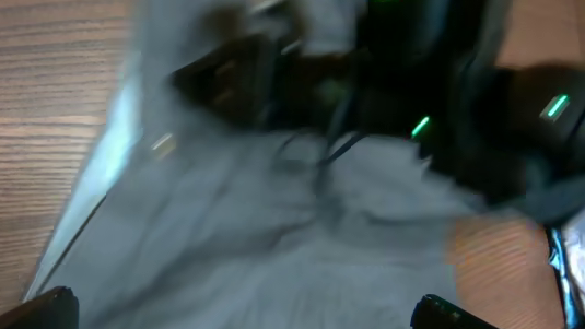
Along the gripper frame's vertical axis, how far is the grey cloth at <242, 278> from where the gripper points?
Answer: 15.5 centimetres down
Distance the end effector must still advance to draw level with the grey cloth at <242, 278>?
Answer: 18.8 centimetres
